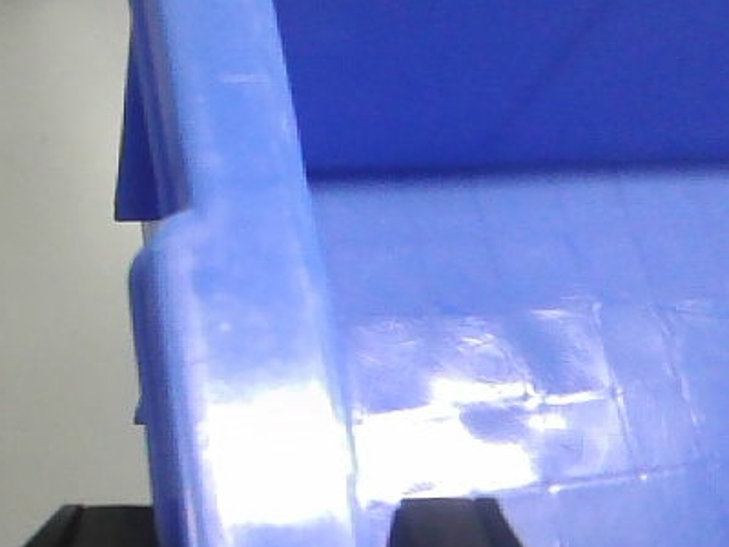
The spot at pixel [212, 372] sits 9.8cm from the camera.
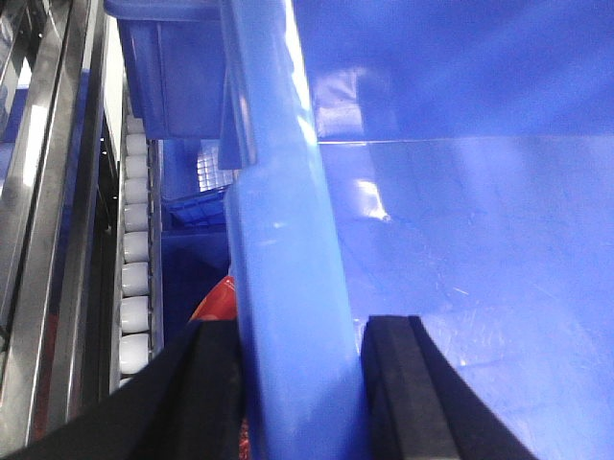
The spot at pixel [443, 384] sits 8.1cm from the camera.
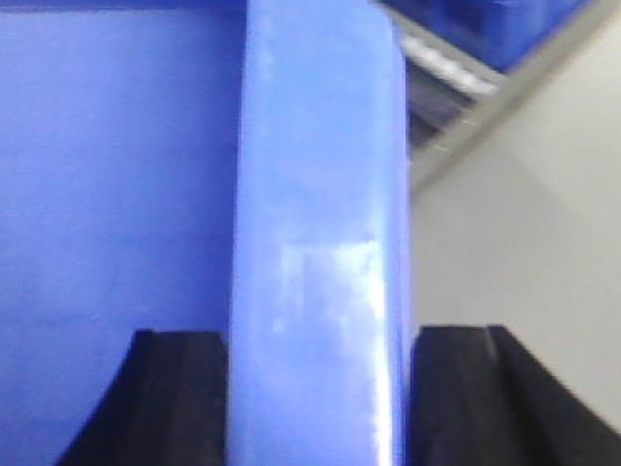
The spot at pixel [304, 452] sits 9.9cm from the camera.
